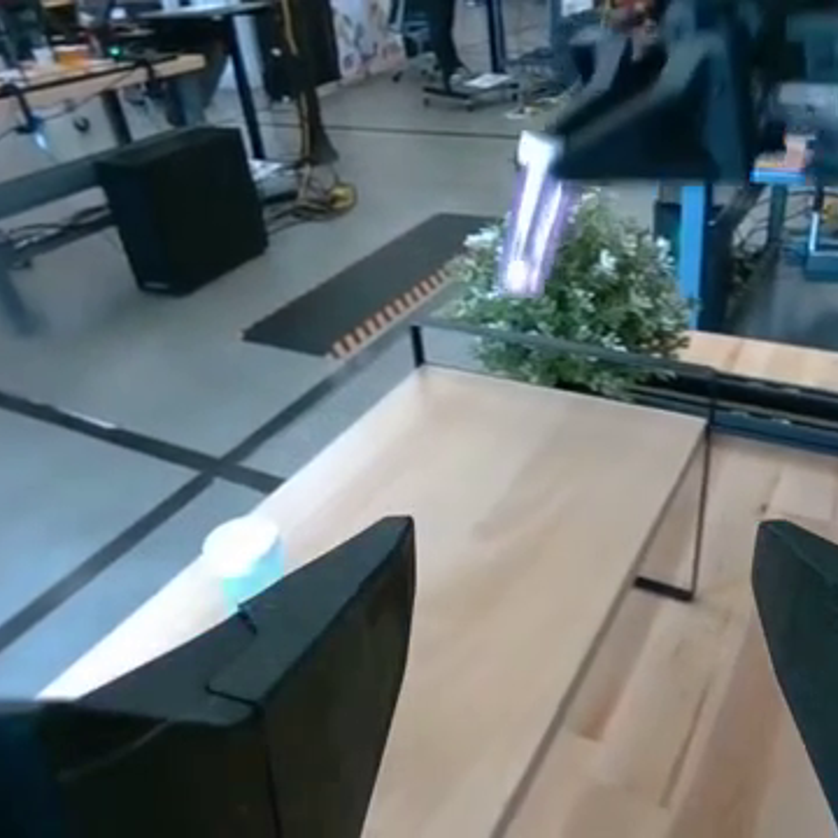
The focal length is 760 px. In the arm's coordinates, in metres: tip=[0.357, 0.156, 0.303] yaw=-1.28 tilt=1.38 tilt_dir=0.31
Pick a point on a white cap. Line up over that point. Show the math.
White cap: pixel (238, 543)
Where the gripper would land: below the image
Error right in the image ≈ -0.130 m
Error up in the image ≈ 0.137 m
Image right, in the arm's axes = (cos(yaw), sin(yaw)) = (cos(-1.28), sin(-1.28)) = (0.287, -0.958)
Image up, in the arm's axes = (-sin(yaw), cos(yaw)) = (0.958, 0.287)
Move = error right × image right + error up × image up = -0.130 × (0.287, -0.958) + 0.137 × (0.958, 0.287) = (0.094, 0.164) m
Target = tip + move = (0.357, 0.156) + (0.094, 0.164) = (0.451, 0.320) m
Distance to move = √(0.094² + 0.164²) = 0.189 m
Lined up before the move (within 0.02 m)? 0.189 ≥ 0.02, so no
